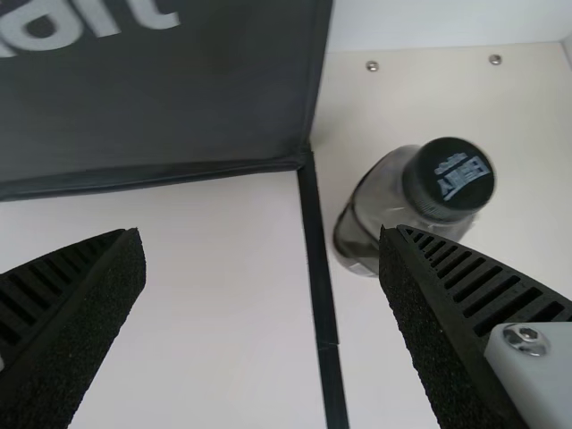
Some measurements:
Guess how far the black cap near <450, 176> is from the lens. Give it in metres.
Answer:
0.161 m
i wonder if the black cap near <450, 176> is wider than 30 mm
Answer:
yes
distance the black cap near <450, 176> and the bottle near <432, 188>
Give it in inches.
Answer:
0.4 in
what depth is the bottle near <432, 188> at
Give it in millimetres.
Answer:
160 mm
